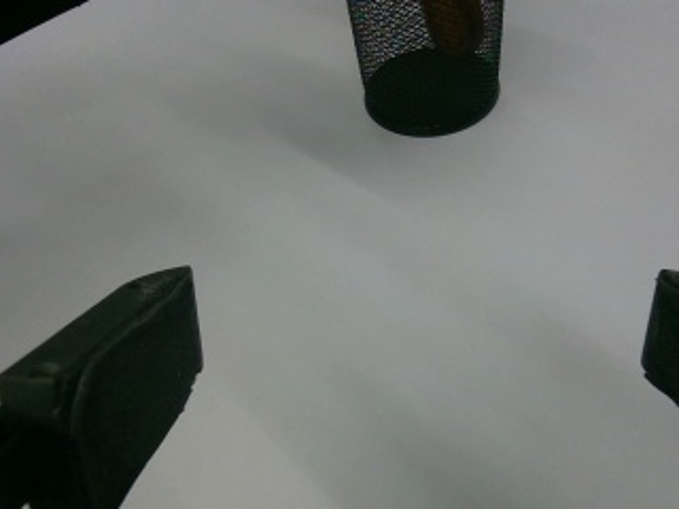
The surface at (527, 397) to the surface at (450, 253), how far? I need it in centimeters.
7.3 centimeters or so.
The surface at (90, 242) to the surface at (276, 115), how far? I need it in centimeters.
13.3 centimeters or so.
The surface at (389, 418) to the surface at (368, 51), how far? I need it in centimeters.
18.0 centimeters or so.
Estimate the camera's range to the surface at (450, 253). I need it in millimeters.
Around 212 millimeters.
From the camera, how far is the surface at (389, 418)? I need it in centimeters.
Close to 17.5 centimeters.
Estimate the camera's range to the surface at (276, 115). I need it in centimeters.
Roughly 30.2 centimeters.
